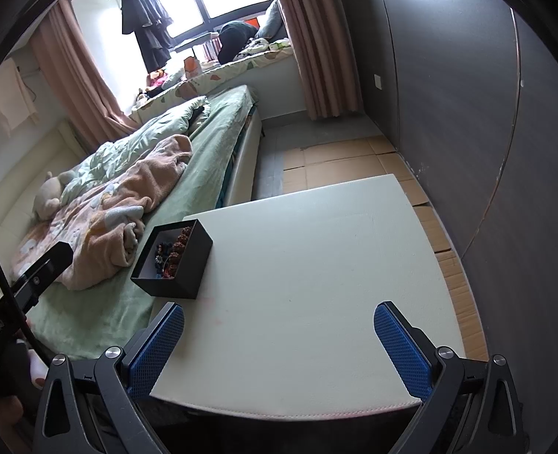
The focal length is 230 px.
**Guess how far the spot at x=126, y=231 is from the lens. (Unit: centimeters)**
42.6

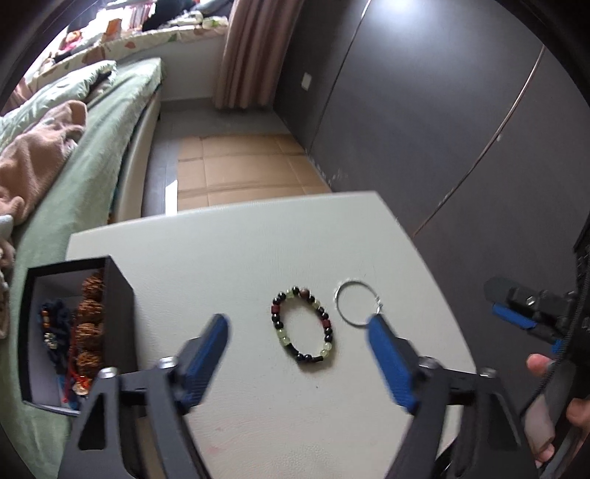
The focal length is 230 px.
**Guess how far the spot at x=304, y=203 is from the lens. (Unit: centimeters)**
28.6

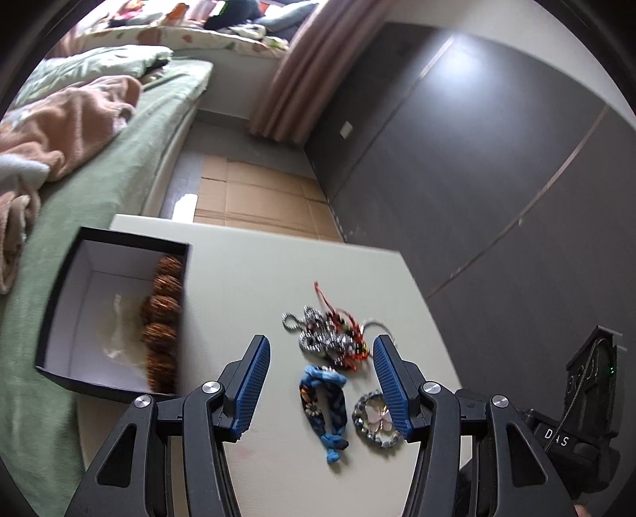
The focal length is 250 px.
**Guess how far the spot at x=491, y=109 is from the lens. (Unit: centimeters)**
51.1

